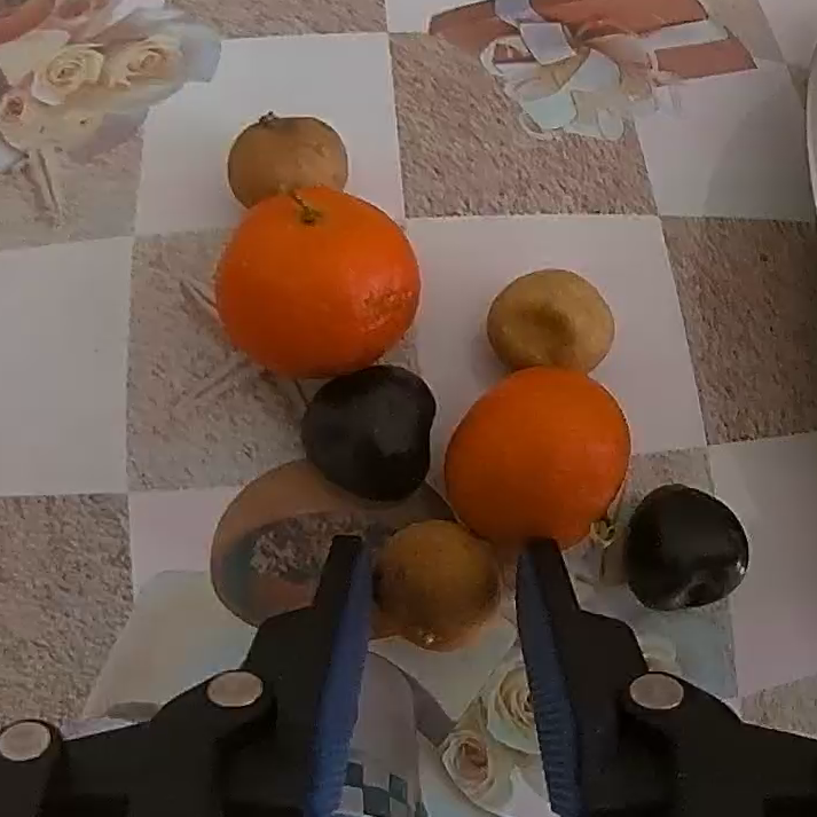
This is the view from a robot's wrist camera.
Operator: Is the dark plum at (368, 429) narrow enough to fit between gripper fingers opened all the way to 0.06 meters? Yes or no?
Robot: yes
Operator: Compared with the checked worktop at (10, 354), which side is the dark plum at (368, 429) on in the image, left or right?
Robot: right
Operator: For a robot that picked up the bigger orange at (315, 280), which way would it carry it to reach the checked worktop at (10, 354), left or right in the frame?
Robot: left
